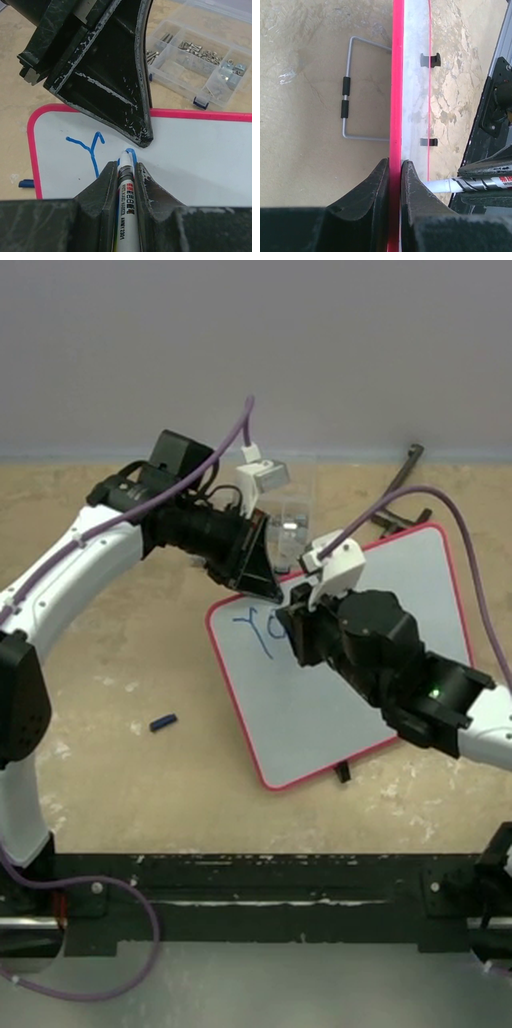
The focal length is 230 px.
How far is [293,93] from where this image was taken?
30.5cm

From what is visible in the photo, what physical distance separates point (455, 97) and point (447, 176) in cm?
16.4

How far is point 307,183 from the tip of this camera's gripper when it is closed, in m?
0.201

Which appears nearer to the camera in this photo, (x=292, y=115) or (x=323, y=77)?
(x=292, y=115)

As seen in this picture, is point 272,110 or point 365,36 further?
point 365,36

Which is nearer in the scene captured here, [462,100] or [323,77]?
[323,77]

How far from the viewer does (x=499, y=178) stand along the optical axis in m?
0.132

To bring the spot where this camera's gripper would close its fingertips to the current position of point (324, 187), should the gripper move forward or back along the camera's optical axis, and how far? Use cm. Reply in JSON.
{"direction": "forward", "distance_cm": 17.1}

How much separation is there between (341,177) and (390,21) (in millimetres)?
268

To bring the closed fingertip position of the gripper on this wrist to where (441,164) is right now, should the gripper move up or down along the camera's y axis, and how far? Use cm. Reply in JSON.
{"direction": "down", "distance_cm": 4.9}

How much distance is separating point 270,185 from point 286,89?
12.1cm

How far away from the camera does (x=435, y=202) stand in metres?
0.079

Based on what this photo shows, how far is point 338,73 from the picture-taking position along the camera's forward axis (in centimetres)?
33.7

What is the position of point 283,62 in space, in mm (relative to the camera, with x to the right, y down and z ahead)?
(-129, -80, 301)

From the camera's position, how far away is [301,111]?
0.309m

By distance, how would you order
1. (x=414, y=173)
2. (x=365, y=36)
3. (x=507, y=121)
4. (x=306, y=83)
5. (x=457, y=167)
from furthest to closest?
1. (x=507, y=121)
2. (x=457, y=167)
3. (x=365, y=36)
4. (x=306, y=83)
5. (x=414, y=173)

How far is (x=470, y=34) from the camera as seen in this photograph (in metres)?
0.495

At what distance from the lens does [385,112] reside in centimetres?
37.3

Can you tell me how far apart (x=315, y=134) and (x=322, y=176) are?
59 millimetres

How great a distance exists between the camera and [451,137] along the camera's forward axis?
45.1 centimetres

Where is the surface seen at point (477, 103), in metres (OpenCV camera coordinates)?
(0.211, -0.051, 0.499)

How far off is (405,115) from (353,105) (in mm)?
226

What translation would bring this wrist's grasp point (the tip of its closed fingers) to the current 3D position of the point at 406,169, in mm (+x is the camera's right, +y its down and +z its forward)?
(4, -2, -27)

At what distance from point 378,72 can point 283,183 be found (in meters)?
0.211

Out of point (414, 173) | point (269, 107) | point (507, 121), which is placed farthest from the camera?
point (507, 121)

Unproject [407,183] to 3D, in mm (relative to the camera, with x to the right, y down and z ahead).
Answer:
(10, 26, 100)

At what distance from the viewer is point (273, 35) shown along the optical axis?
0.971ft
